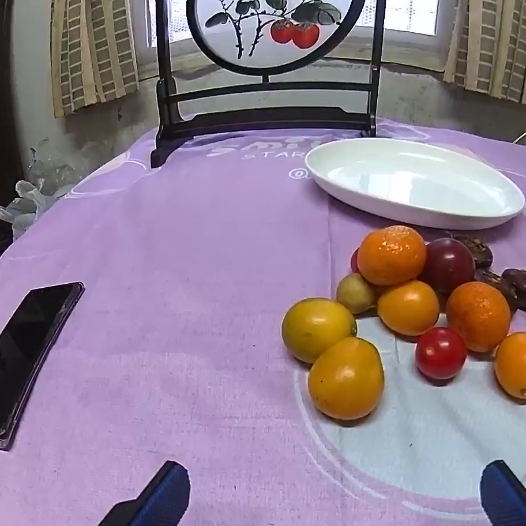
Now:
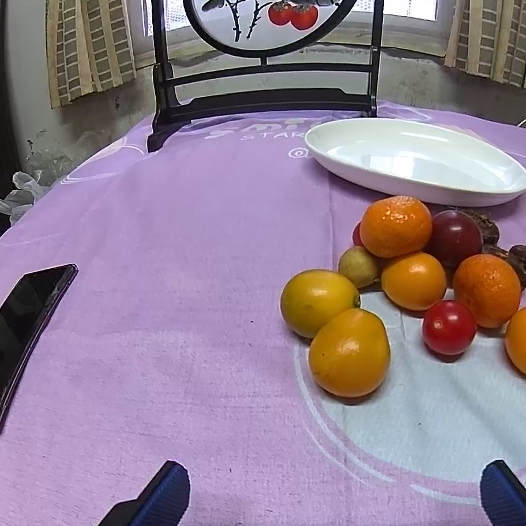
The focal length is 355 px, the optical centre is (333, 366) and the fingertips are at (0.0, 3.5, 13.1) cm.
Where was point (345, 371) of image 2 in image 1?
[342, 396]
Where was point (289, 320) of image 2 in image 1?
[290, 346]
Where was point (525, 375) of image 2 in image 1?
[513, 398]
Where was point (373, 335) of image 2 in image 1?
[368, 363]
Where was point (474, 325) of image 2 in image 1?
[465, 350]
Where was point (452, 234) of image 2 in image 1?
[445, 262]
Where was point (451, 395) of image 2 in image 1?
[441, 417]
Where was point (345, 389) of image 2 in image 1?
[342, 412]
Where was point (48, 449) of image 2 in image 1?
[58, 465]
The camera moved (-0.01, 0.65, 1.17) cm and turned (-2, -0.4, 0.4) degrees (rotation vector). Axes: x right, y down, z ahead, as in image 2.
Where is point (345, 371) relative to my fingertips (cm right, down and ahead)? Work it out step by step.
Same point in image 1: (342, 396)
Lens distortion: too large to triangulate
Depth ≈ 15.3 cm
Right of the camera = (x − centre x) × depth / focal length = (345 − 333) × 15.3 / 355 = 0.5 cm
Down from the camera = (y − centre y) × depth / focal length = (371 − 366) × 15.3 / 355 = 0.2 cm
From the fingertips = (right, down, depth) − fingertips = (0.5, 0.2, 15.3) − (0.0, 3.5, 13.1) = (0.5, -3.3, 2.2) cm
Between the fingers? no
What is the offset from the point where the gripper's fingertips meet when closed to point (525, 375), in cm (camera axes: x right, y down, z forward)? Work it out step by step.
Same point in image 1: (513, 398)
Lens distortion: too large to triangulate
Depth ≈ 18.4 cm
Right of the camera ≈ 11.0 cm
Down from the camera ≈ 0.6 cm
From the fingertips = (right, down, depth) − fingertips = (11.0, 0.6, 18.4) − (0.0, 3.5, 13.1) = (11.0, -2.9, 5.3) cm
Between the fingers? no
